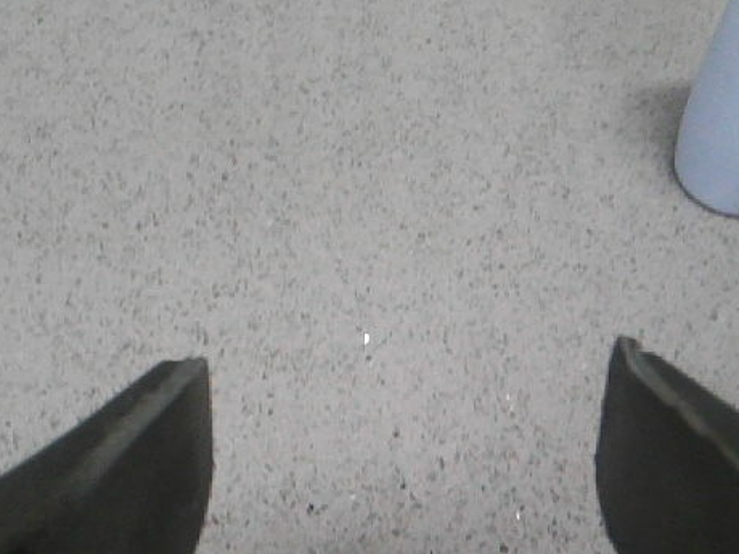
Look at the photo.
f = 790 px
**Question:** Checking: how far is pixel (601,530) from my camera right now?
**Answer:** Roughly 286 mm.

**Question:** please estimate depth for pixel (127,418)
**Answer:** 94 mm.

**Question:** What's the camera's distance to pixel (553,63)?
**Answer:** I'd say 425 mm.

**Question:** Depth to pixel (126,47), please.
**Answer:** I'd estimate 407 mm.

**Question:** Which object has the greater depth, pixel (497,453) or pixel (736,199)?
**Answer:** The farther one is pixel (736,199).

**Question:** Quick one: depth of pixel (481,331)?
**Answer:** Looks like 328 mm.

